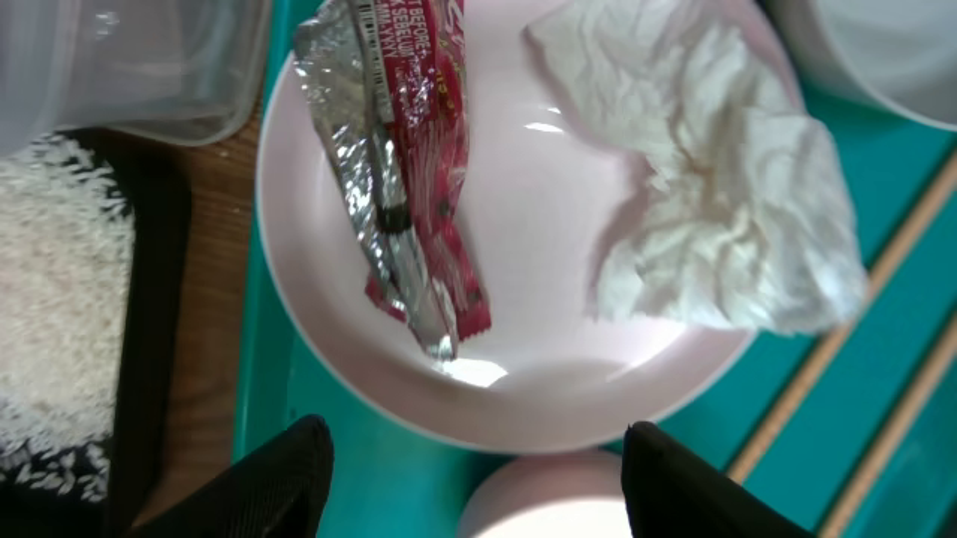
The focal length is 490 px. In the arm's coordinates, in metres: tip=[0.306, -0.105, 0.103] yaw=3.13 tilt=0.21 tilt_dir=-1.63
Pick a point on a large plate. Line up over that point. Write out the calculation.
Large plate: pixel (565, 375)
Spot straight below the gripper: (475, 300)
Gap right in the picture ≈ 0.038 m
Gap up in the picture ≈ -0.036 m
Picture right, in the arm's axes = (cos(yaw), sin(yaw)) = (cos(3.13), sin(3.13)) = (-1.000, 0.012)
Picture up, in the arm's axes = (-sin(yaw), cos(yaw)) = (-0.012, -1.000)
Move = gap right · picture right + gap up · picture up = 0.038 · (-1.000, 0.012) + (-0.036) · (-0.012, -1.000) = (-0.038, 0.036) m
Goal = tip + move = (0.306, -0.105) + (-0.038, 0.036) = (0.268, -0.069) m
Length of the move = √((-0.038)² + 0.036²) = 0.052 m
Lined up to begin with (within 0.02 m)? 0.052 ≥ 0.02, so no
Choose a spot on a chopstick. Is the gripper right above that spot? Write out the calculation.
Chopstick: pixel (924, 211)
Spot straight below the gripper: (475, 300)
Gap right in the picture ≈ 0.175 m
Gap up in the picture ≈ 0.035 m
Picture right, in the arm's axes = (cos(yaw), sin(yaw)) = (cos(3.13), sin(3.13)) = (-1.000, 0.012)
Picture up, in the arm's axes = (-sin(yaw), cos(yaw)) = (-0.012, -1.000)
Move = gap right · picture right + gap up · picture up = 0.175 · (-1.000, 0.012) + 0.035 · (-0.012, -1.000) = (-0.175, -0.033) m
Goal = tip + move = (0.306, -0.105) + (-0.175, -0.033) = (0.131, -0.138) m
Length of the move = √((-0.175)² + (-0.033)²) = 0.178 m
Lined up (within 0.02 m)? 0.178 ≥ 0.02, so no
